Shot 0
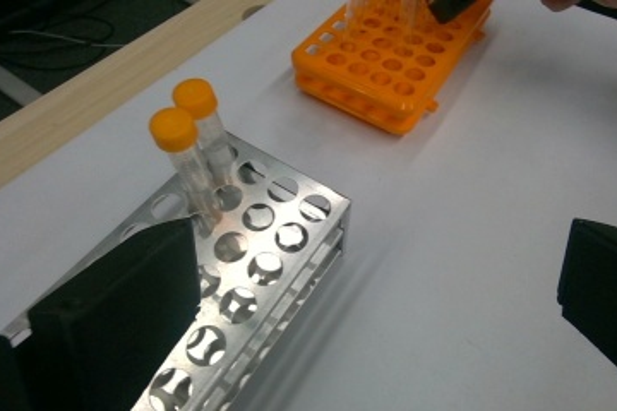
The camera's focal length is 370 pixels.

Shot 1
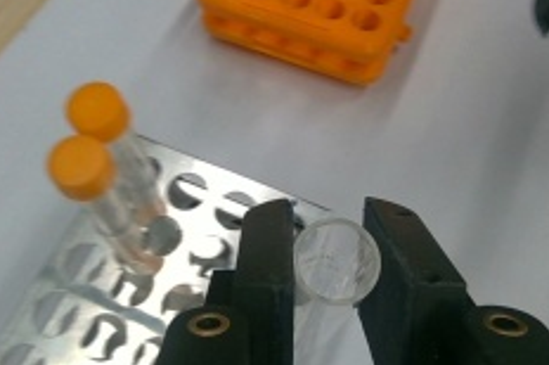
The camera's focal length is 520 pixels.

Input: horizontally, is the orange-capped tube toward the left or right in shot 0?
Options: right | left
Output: left
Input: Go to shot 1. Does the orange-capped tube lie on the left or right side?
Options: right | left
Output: left
